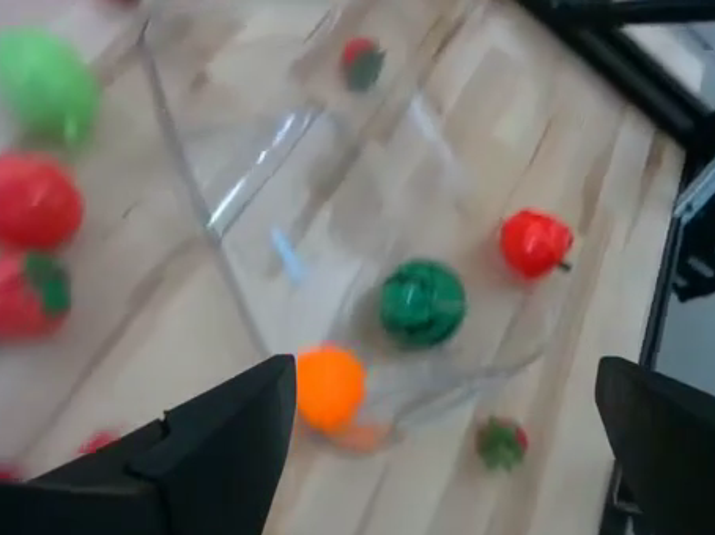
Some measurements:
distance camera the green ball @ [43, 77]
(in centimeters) I'd say 28.2 cm.
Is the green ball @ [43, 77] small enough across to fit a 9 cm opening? Yes
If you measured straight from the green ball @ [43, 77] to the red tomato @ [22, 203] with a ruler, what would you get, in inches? It comes to 3.0 in.
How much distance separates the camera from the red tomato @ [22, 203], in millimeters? The camera is 265 mm from the red tomato @ [22, 203].
